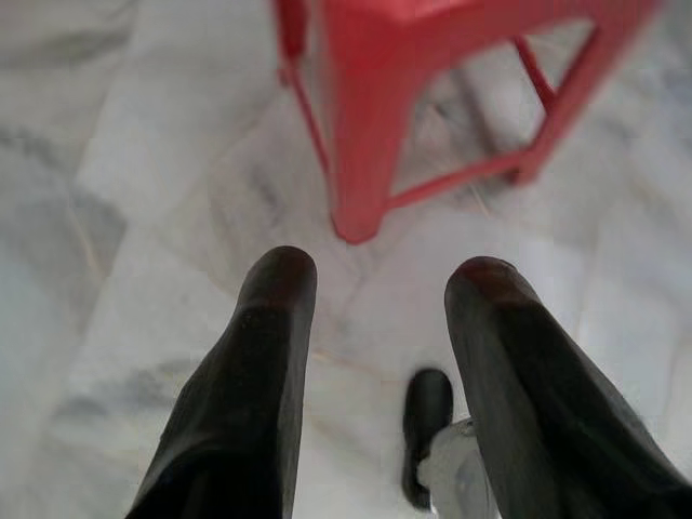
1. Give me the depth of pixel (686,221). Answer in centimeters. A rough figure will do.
65
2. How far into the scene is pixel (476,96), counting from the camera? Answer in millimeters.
691
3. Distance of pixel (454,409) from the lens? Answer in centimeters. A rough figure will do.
62
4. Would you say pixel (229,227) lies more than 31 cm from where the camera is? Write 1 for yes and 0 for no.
1
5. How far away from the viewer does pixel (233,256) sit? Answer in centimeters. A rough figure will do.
68
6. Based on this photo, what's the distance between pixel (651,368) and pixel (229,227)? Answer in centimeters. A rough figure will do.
67
